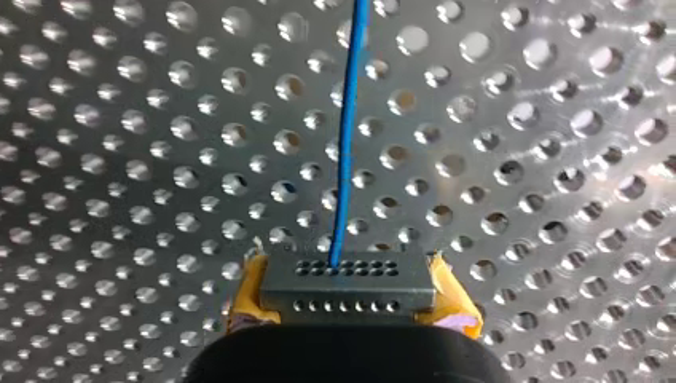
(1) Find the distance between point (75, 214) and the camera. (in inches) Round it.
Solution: 8in
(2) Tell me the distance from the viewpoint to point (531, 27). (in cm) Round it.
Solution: 15cm
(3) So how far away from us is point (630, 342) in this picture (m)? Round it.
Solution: 0.19m
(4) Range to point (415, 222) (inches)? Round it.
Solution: 7in
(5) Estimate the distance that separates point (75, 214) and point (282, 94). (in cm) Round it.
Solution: 11cm
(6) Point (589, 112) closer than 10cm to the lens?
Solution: No
